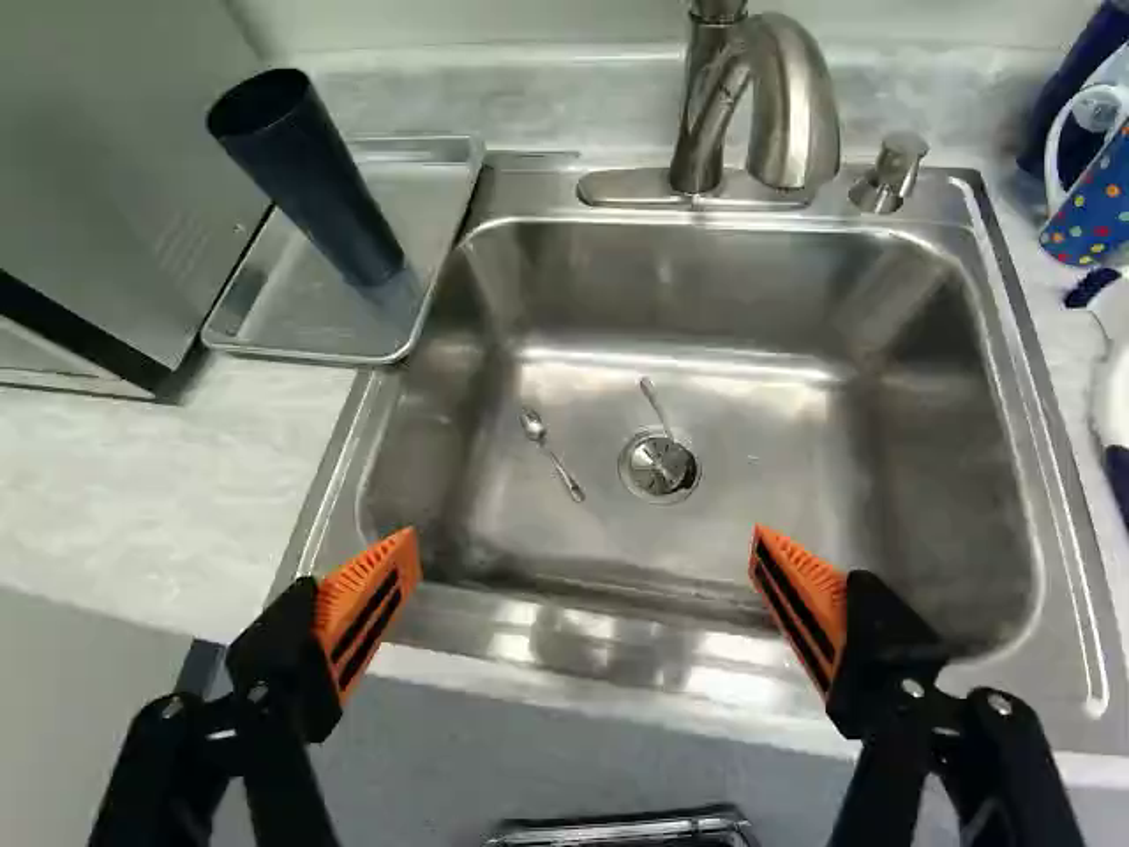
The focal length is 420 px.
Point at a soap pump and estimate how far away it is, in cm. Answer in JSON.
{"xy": [891, 173], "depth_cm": 40.4}
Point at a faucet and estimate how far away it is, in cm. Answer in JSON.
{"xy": [777, 106], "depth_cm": 22.6}
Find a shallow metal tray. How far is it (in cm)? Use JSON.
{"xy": [284, 346], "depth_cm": 43.5}
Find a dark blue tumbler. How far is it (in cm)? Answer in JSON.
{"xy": [304, 173], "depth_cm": 34.2}
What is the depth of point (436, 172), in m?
0.521
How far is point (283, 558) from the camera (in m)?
0.351
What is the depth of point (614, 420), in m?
0.609
